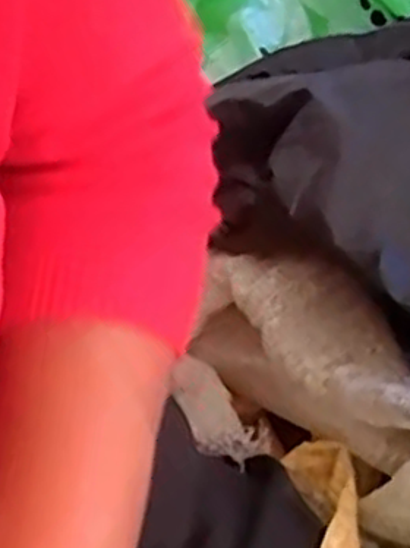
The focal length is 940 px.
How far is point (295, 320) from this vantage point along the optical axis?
0.497 m

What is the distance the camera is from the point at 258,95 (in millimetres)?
524

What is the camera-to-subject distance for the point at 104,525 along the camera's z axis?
0.267m

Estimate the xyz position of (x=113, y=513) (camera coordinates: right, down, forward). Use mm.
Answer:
(-25, 65, 270)

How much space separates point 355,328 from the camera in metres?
0.500

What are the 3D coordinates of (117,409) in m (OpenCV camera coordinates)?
(-0.026, 0.039, 0.285)

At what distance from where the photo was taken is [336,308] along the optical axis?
512 millimetres

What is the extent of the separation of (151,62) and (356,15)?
0.762m

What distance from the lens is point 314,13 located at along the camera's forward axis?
40.04 inches

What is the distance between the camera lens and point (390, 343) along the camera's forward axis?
0.489 metres

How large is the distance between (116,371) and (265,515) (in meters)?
0.141

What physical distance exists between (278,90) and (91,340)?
26.8 cm

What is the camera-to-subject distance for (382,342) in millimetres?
492

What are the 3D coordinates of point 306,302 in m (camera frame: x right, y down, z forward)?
(0.055, 0.014, 0.510)

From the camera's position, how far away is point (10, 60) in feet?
0.763
